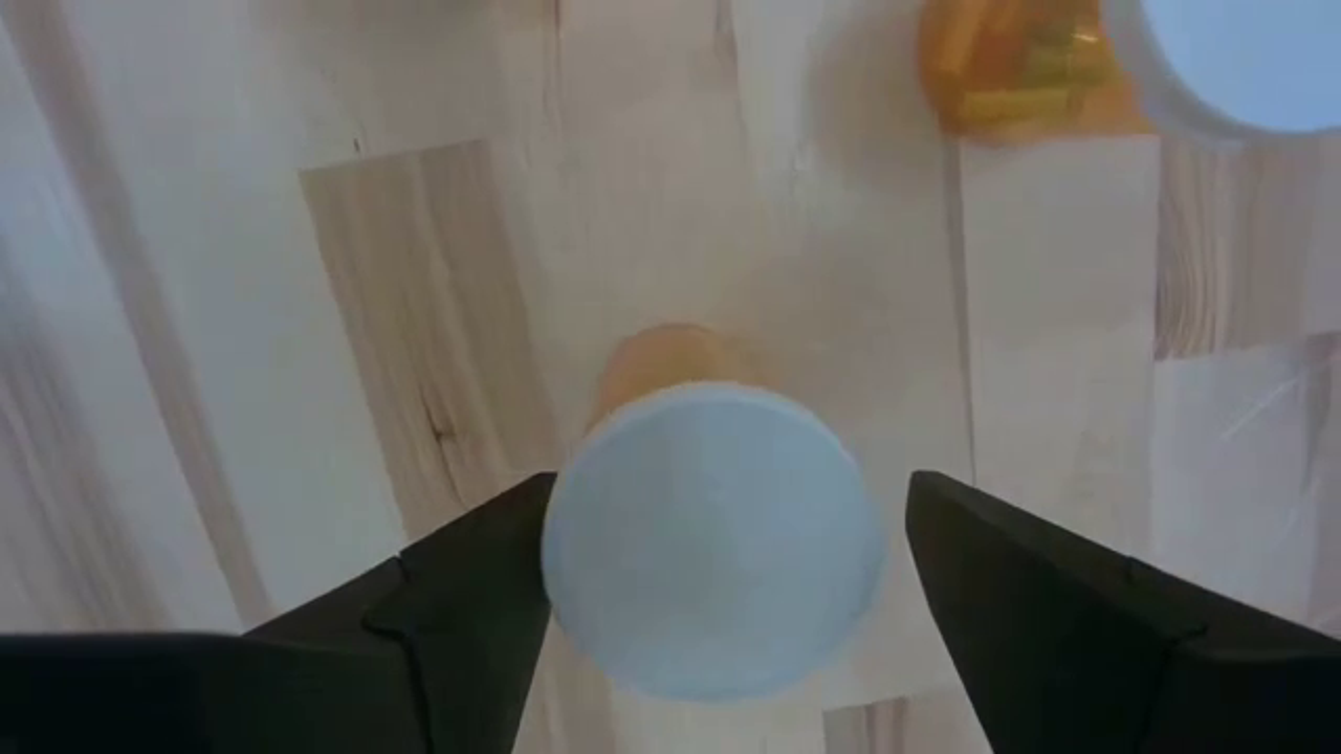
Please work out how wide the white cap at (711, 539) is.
4.4 cm

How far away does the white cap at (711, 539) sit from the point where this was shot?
8.6 cm

